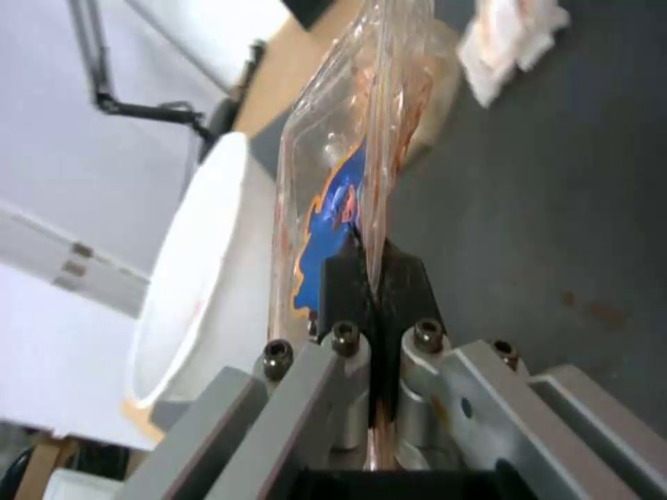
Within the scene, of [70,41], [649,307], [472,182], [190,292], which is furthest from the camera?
[70,41]

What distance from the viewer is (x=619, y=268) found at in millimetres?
158

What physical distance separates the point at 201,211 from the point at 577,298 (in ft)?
1.292

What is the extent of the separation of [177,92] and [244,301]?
0.837 metres

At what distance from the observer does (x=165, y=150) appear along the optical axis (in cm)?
106.3

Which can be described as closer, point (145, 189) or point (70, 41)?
point (70, 41)

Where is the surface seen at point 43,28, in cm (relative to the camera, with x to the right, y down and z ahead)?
(-71.1, -40.4, 81.8)

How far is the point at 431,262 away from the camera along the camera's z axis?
0.776 feet

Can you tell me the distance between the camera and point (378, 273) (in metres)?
0.119

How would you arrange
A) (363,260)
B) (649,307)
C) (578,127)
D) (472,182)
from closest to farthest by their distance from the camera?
1. (363,260)
2. (649,307)
3. (578,127)
4. (472,182)

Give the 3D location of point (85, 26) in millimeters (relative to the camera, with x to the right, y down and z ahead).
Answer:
(-499, -335, 670)

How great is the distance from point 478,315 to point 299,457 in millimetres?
162

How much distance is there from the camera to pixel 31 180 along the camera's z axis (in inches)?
34.39

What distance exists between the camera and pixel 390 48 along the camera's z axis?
0.406 ft

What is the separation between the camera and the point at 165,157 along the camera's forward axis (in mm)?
1067

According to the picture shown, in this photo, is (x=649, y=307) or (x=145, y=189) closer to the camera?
(x=649, y=307)

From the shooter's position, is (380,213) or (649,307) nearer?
(380,213)

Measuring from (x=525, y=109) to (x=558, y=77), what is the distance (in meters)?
0.022

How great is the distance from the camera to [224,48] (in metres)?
0.876

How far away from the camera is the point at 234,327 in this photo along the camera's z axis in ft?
0.915

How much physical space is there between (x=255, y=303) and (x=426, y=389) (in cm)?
22.0

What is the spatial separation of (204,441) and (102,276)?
1.111 metres

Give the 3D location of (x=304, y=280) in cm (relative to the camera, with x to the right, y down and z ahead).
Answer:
(-1.3, 1.0, 14.8)
